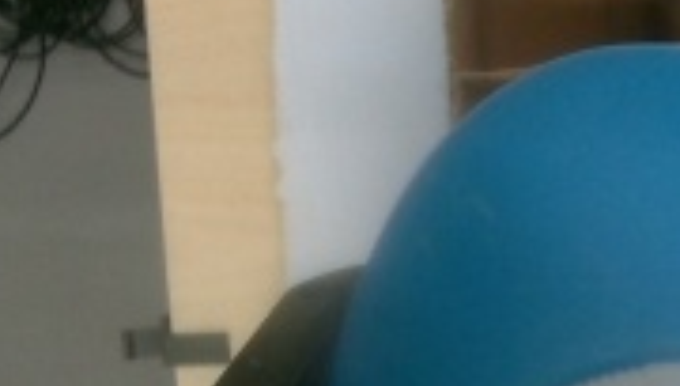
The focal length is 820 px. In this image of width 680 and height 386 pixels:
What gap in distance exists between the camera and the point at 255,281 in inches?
21.31

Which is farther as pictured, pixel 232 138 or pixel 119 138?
pixel 119 138

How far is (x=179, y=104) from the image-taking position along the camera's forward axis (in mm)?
551

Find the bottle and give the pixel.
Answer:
(663, 251)

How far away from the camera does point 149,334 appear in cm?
58.3

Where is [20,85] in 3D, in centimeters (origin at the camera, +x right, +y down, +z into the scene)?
(-44.5, -15.0, 132.4)

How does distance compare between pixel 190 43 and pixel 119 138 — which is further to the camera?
pixel 119 138

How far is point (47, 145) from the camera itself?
131.8 centimetres

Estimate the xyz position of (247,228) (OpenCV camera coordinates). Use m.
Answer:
(-0.055, 0.024, 0.541)

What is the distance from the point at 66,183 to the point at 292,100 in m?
0.874

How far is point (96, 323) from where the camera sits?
4.286 ft

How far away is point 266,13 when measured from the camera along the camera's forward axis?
0.530 m

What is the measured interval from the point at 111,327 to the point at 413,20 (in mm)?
936

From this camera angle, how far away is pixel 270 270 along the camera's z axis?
53.8cm

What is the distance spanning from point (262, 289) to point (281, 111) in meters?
0.113

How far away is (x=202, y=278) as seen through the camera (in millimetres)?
552

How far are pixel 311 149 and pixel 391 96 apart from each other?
5.8cm
